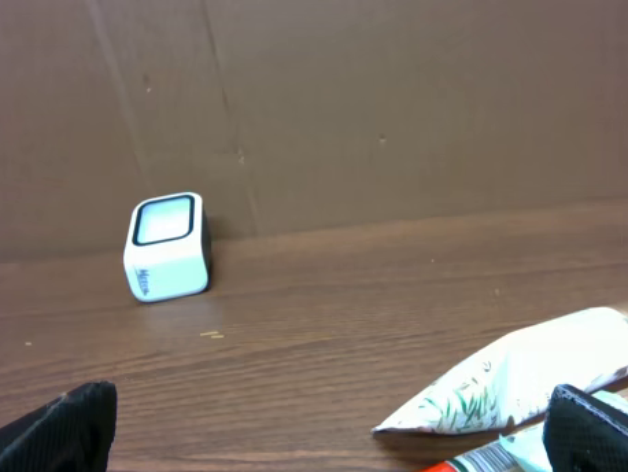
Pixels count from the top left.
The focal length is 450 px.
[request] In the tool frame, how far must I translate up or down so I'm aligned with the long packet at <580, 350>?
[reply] You'd move 115 millimeters down.
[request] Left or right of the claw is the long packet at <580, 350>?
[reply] The answer is right.
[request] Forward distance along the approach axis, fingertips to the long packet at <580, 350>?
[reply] 168 millimeters in the pointing direction.
